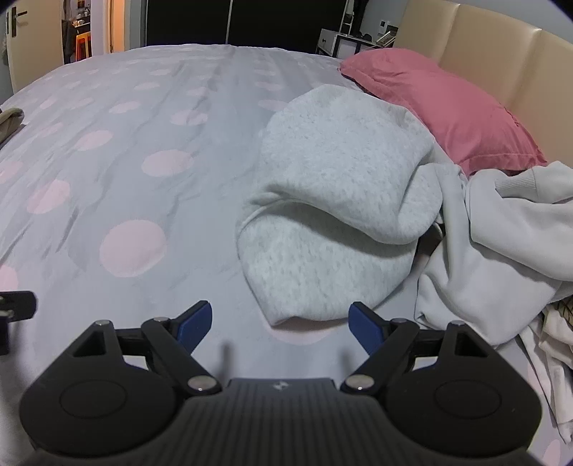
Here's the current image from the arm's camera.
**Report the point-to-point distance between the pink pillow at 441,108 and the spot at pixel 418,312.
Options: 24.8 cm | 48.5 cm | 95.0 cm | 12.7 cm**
48.5 cm

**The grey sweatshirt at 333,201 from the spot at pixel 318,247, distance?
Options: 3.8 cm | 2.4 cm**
3.8 cm

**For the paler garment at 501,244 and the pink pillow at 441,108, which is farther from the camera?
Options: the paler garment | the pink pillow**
the pink pillow

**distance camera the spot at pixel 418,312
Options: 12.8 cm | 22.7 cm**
22.7 cm

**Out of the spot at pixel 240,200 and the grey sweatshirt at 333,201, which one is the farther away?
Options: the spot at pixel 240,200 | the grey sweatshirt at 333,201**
the spot at pixel 240,200

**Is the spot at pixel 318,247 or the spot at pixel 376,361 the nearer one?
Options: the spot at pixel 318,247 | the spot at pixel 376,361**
the spot at pixel 376,361

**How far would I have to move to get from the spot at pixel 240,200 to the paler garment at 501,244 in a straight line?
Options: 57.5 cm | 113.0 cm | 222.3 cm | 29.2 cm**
29.2 cm

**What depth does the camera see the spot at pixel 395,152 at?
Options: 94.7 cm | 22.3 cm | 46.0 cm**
22.3 cm

